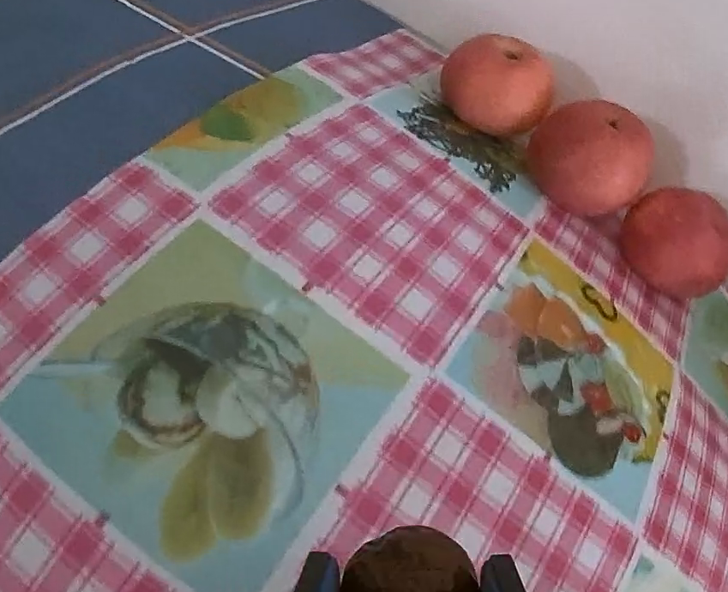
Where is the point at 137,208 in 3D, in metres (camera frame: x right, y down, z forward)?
(-0.100, -0.044, 0.219)

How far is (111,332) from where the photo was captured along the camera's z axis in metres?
0.18

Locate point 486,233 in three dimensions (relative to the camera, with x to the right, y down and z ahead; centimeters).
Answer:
(6.4, -3.4, 27.3)

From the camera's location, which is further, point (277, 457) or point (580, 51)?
point (580, 51)

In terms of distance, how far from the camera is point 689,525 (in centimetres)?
21.4

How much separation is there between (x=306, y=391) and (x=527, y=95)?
0.755ft

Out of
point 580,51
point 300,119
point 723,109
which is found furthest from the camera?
point 580,51

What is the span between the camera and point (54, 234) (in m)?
0.20

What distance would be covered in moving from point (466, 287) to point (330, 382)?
0.09 metres

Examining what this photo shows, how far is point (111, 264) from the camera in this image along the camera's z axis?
0.20 meters

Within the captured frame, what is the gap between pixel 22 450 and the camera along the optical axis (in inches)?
5.88

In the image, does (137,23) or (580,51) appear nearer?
(137,23)

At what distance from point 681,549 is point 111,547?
254 mm

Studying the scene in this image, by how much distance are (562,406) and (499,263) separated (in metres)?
0.08

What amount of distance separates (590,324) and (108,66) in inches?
12.40

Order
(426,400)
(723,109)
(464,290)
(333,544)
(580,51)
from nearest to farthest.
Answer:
(333,544) → (426,400) → (464,290) → (723,109) → (580,51)

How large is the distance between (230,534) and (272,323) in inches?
3.29

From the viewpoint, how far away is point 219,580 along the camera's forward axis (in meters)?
0.15

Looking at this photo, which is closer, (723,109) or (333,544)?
(333,544)

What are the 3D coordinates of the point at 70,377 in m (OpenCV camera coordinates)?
(-0.107, 0.024, 0.170)

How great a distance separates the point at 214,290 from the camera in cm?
20.7

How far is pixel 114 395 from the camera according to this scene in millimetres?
171

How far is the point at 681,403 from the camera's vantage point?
10.26 inches
